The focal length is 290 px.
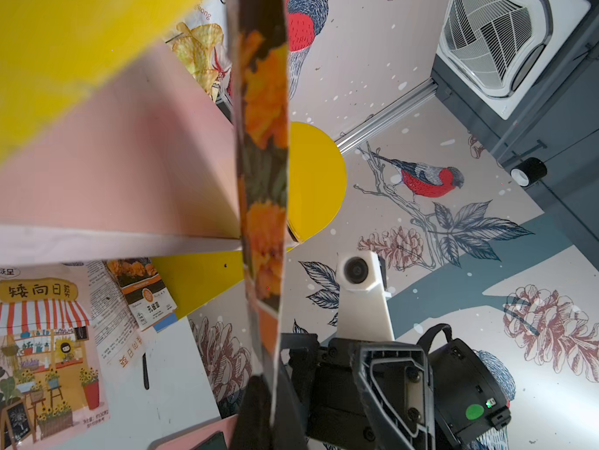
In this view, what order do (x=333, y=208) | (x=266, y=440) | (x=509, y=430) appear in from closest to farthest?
(x=266, y=440) < (x=333, y=208) < (x=509, y=430)

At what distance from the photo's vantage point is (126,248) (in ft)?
0.23

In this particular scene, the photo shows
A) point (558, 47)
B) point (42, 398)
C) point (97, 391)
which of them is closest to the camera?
point (42, 398)

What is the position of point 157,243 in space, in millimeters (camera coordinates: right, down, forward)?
(-42, 5, 82)

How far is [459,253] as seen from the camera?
2.640 feet

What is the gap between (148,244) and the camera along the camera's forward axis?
0.258 ft

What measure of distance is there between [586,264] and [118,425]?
3.332 ft

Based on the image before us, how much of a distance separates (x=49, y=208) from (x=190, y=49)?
349 millimetres

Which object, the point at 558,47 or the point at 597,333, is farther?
the point at 558,47

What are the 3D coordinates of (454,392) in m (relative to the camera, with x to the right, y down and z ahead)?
(0.125, 0.128, 0.260)

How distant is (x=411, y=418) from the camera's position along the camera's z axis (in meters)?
0.18

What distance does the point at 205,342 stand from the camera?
88.4cm

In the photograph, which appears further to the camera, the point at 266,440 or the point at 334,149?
the point at 334,149

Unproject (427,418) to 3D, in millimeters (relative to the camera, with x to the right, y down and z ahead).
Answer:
(75, 108, 188)

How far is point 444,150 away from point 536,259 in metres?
0.33

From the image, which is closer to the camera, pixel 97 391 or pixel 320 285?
pixel 97 391

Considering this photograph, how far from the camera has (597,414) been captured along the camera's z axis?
68.9 cm

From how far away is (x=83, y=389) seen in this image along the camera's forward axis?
0.30 m

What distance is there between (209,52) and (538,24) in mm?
2278

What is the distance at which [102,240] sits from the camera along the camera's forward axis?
60mm

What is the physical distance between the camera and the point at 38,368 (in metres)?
0.26

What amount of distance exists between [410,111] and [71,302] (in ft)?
3.04

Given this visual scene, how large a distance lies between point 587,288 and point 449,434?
708 mm
